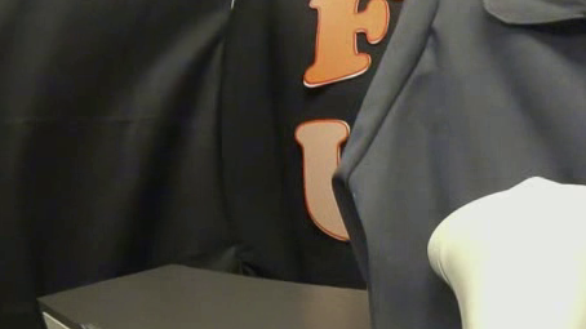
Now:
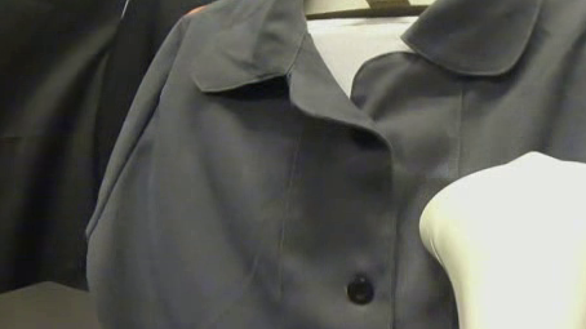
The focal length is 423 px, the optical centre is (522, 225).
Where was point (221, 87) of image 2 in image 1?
[533, 20]
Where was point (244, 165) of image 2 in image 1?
[576, 94]
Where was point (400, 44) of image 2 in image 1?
out of view
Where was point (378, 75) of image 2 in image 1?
out of view
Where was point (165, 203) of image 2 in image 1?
[465, 131]
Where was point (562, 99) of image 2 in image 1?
out of view
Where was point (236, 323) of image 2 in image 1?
hidden
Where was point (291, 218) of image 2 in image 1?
out of view
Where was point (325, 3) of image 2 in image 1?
out of view
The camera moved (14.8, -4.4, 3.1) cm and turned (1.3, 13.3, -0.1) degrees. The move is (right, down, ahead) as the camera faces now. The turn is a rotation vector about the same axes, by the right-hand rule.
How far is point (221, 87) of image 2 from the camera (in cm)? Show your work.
Match in image 1: (533, 20)
Lens distortion: too large to triangulate
Estimated depth ~ 21.6 cm
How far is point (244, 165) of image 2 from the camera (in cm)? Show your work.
Match in image 1: (576, 94)
Lens distortion: too large to triangulate
Estimated depth ~ 22.0 cm
